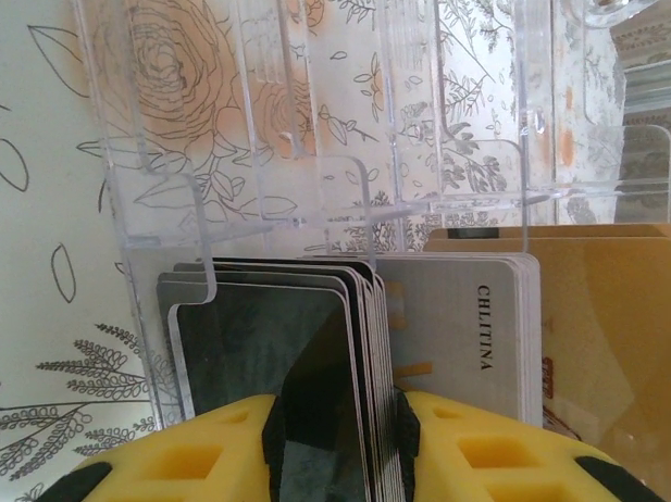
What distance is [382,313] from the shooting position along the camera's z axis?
9.0cm

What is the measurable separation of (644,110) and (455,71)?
17.79 inches

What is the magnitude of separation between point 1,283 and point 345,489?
0.275ft

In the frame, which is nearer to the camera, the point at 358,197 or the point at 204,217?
the point at 204,217

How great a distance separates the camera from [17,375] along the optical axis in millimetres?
89

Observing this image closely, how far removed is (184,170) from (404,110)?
0.342ft

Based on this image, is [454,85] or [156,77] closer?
[156,77]

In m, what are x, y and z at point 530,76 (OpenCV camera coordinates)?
(0.128, -0.115, 0.277)

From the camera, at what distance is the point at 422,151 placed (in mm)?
192

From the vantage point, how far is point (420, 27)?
187 mm

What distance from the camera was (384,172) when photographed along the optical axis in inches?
6.82

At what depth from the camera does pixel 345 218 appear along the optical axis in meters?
0.158

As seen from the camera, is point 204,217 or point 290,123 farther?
point 290,123

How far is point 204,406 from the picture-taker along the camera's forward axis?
11.0 cm

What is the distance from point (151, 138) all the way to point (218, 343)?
5.4cm

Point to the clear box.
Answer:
[201, 154]

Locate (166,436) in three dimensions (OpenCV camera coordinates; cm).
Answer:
(-2.9, 3.2, 7.2)

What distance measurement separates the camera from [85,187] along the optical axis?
9.6 cm
